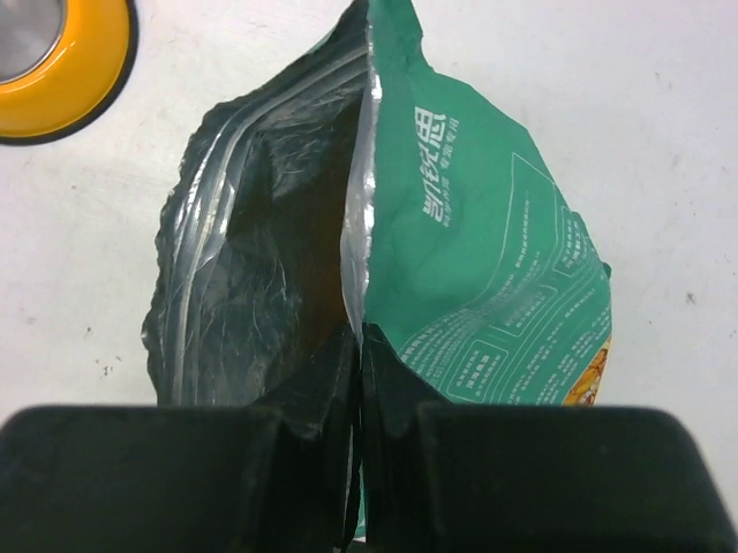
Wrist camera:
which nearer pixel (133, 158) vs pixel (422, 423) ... Pixel (422, 423)
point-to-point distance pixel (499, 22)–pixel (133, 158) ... 0.387 m
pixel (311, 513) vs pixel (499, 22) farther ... Pixel (499, 22)
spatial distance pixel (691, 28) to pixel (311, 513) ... 0.614 m
